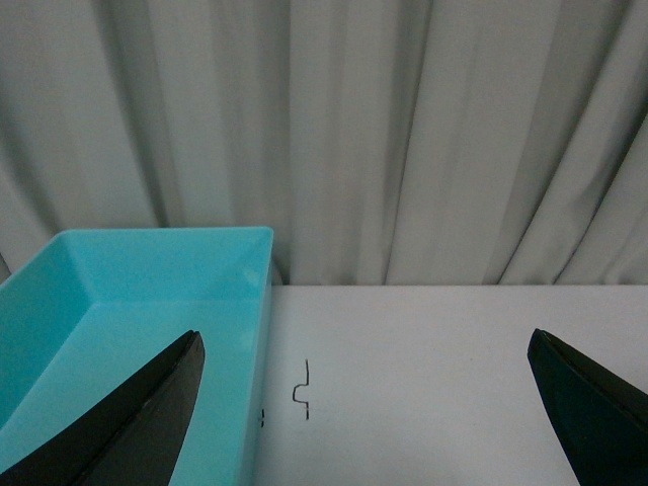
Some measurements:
Which is more close to camera, the turquoise bin near (122, 304) or point (125, 87)? point (125, 87)
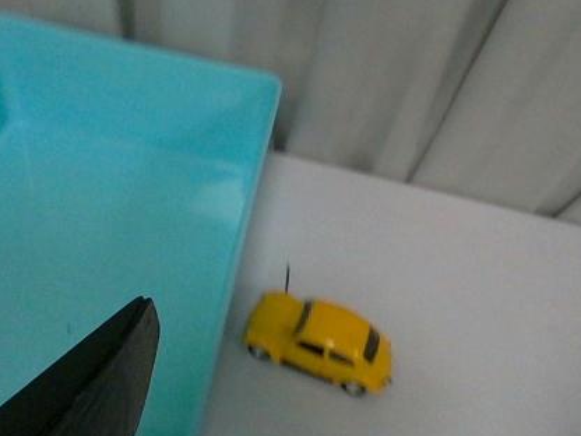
Which is more close to camera, the beetle toy near (320, 345) or point (461, 123)? beetle toy near (320, 345)
